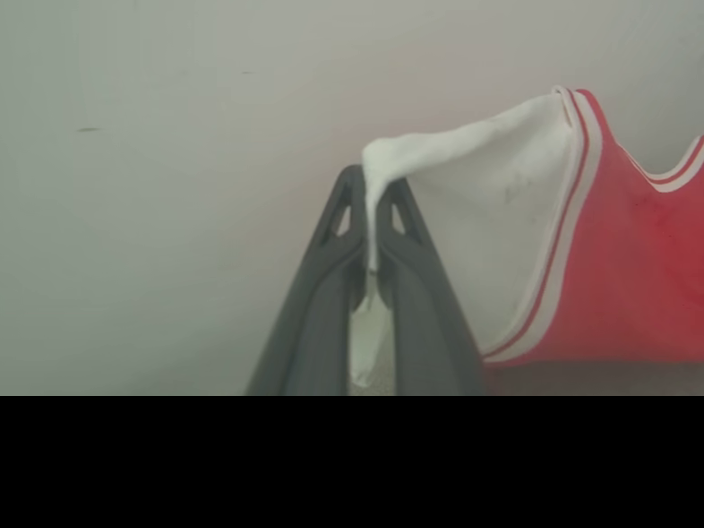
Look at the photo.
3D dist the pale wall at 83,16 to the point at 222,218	18.4 centimeters
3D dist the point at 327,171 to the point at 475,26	18.2 centimeters
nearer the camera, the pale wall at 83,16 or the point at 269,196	The pale wall at 83,16
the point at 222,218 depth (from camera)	39.0 centimeters
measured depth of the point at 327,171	39.2 centimeters
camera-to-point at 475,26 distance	35.8 centimeters
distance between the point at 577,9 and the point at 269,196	33.0 centimeters
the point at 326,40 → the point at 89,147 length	19.5 centimeters
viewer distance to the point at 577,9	37.2 centimeters
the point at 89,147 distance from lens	33.6 centimeters
